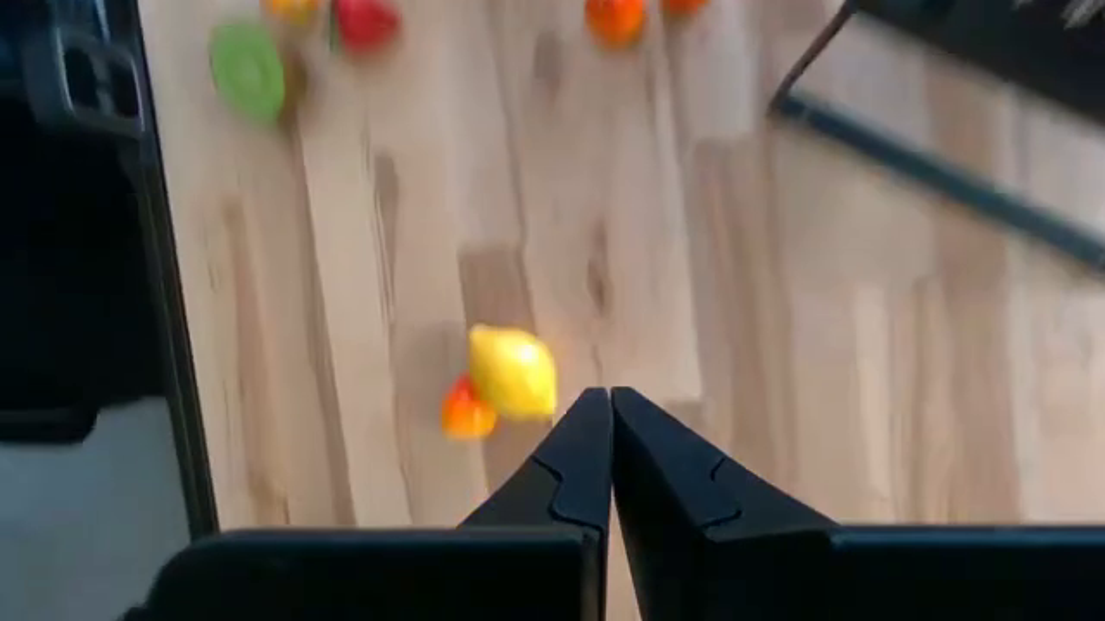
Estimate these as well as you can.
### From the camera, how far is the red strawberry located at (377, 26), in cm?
31.5 cm

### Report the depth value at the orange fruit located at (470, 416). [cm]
30.4 cm

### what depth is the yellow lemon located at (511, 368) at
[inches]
11.6 in

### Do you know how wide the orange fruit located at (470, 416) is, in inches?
1.0 in

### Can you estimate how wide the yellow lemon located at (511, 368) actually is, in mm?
45 mm

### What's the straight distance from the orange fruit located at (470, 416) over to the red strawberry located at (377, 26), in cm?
22.5 cm

